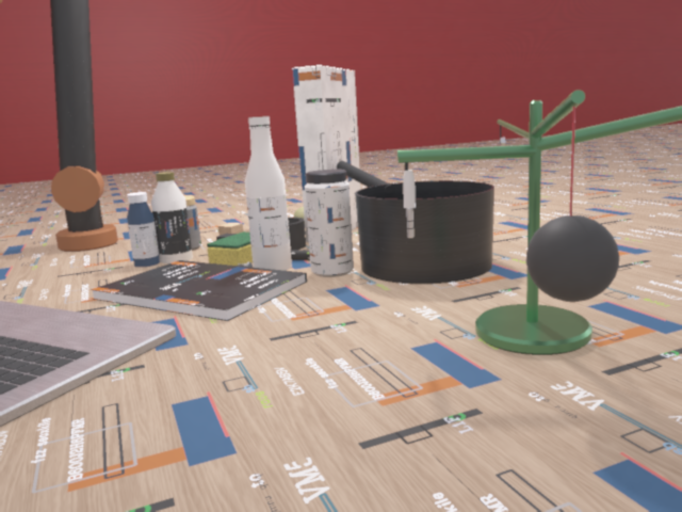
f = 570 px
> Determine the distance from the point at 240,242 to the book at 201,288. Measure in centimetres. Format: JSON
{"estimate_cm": 17.6}
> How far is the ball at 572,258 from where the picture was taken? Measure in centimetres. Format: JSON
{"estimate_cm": 41.0}
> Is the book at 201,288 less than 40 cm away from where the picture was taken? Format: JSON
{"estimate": false}
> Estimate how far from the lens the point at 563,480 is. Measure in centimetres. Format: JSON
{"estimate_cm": 35.1}
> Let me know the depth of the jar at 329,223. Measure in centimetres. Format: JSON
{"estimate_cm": 80.2}
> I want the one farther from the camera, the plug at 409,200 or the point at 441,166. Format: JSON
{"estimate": "point at 441,166"}
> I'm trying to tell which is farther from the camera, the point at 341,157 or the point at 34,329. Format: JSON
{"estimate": "point at 341,157"}
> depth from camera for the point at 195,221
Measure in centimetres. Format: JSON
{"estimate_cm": 105.5}
